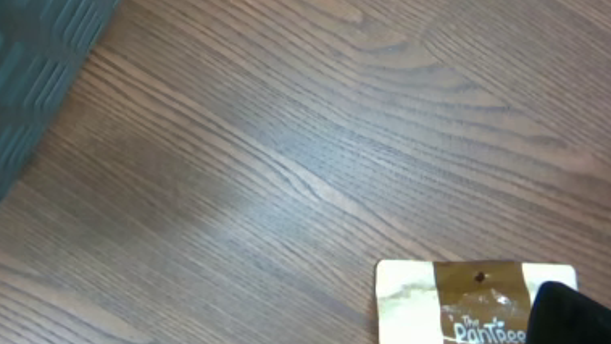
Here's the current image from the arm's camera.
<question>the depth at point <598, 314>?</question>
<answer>9 cm.</answer>
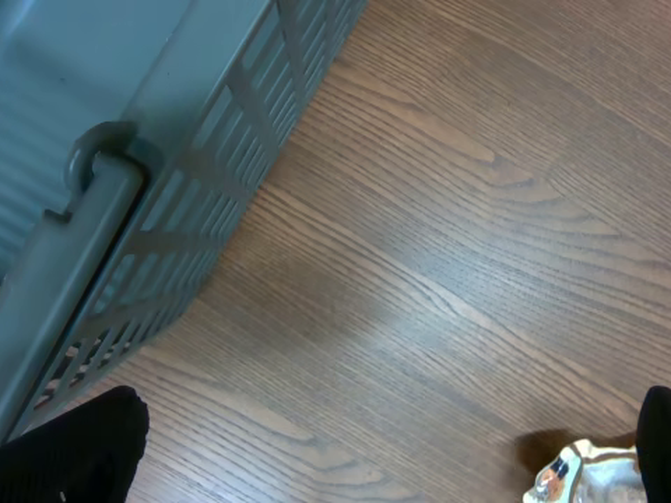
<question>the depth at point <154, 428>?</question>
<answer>39 cm.</answer>
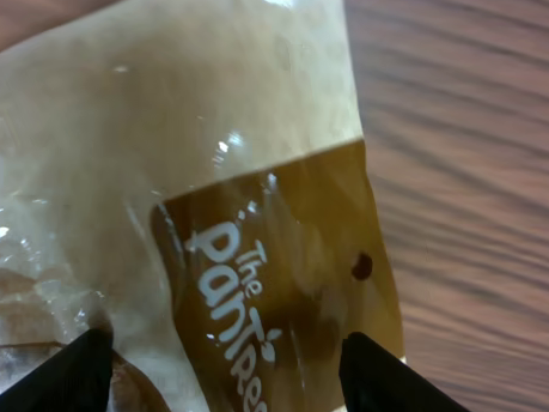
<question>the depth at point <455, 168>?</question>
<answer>12 cm.</answer>
